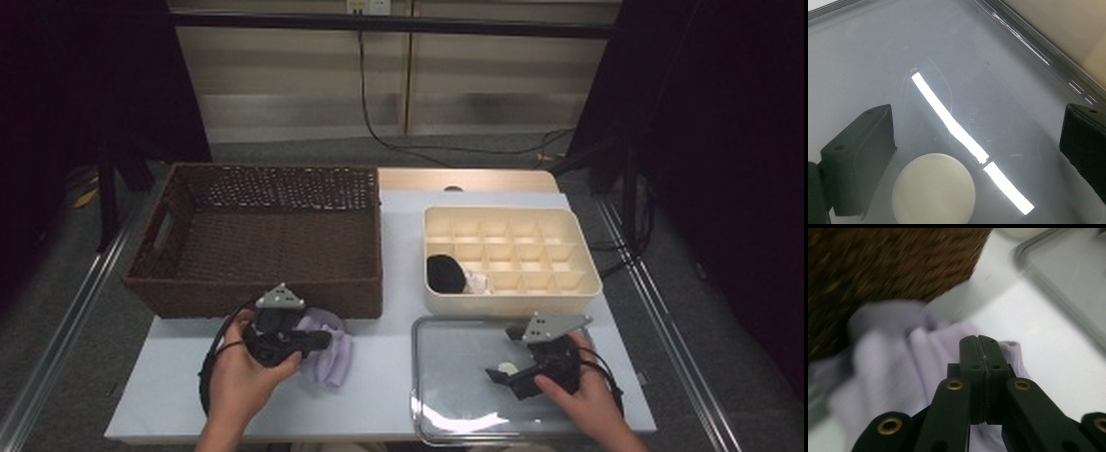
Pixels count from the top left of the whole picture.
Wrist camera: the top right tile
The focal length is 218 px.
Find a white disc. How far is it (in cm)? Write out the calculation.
Position in the image: (933, 194)
Opposite edges: (893, 188), (974, 188)
Apparent size = 974 − 893 = 81 px
Real size ≈ 3.6 cm
Depth = focal length × real size ÷ apparent size = 218 × 3.6 ÷ 81 = 9.7 cm
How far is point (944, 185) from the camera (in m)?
0.095
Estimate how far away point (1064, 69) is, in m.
0.129
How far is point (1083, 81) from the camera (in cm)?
12.4
